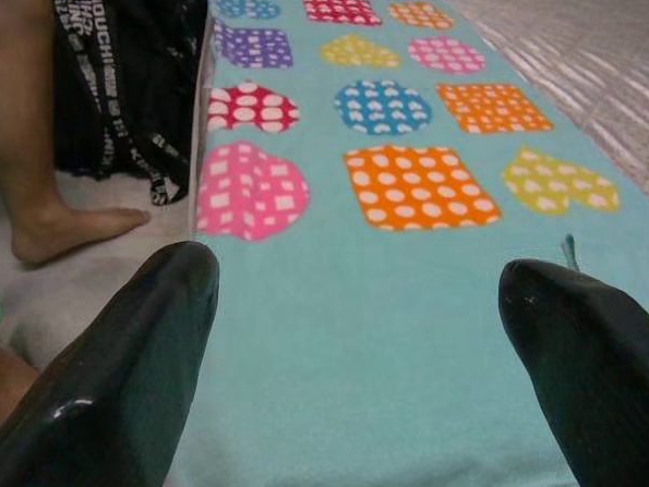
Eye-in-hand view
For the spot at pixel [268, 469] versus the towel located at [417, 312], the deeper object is the towel located at [417, 312].
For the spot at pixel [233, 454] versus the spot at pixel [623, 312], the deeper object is the spot at pixel [233, 454].
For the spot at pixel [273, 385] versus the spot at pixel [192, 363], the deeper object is the spot at pixel [273, 385].
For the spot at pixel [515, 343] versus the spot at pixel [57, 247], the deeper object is the spot at pixel [57, 247].
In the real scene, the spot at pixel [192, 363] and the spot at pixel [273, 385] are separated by 22 centimeters, point to point.
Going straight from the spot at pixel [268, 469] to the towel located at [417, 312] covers 16 centimeters.
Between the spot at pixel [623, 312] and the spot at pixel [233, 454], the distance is 25 centimeters.
